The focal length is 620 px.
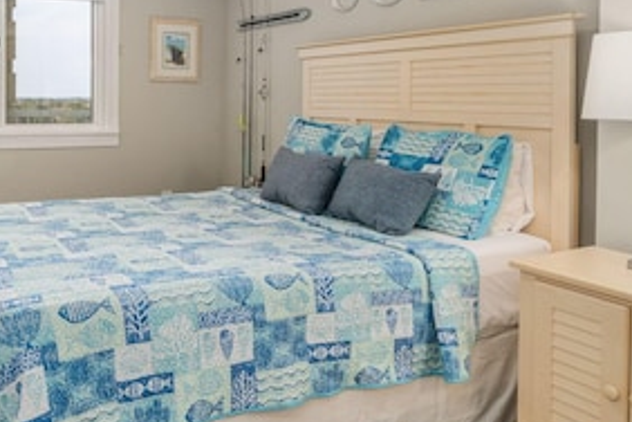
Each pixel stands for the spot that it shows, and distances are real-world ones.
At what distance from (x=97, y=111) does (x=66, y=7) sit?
0.80 metres

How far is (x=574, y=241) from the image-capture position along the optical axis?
2.82 meters

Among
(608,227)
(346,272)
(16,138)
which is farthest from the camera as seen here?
(16,138)

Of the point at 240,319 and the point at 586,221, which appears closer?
the point at 240,319

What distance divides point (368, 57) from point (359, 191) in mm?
1017

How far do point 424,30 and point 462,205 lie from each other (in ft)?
3.26

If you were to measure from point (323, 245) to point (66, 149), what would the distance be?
2526 millimetres

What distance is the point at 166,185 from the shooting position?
4.69m

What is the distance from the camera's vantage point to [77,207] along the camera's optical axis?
286 centimetres

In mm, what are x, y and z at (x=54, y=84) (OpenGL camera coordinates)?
(-1886, 902, -4148)

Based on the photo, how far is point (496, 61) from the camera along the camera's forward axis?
291cm

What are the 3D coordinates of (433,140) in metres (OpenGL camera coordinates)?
(0.50, 0.34, -2.98)

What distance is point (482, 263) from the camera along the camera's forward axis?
8.28 feet

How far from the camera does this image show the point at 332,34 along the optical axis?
3.83m

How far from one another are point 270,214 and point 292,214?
108 millimetres

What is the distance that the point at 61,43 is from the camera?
413 centimetres

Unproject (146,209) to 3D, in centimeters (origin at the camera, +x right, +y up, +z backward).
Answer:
(-83, 0, -297)

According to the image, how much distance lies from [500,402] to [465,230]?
25.2 inches

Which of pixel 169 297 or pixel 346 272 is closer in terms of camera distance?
pixel 169 297

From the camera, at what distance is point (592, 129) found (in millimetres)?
2778

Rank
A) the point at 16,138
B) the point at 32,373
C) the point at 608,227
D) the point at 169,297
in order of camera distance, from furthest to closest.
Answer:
the point at 16,138, the point at 608,227, the point at 169,297, the point at 32,373

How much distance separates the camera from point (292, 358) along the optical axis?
2.03m

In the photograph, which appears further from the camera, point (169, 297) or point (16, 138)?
point (16, 138)
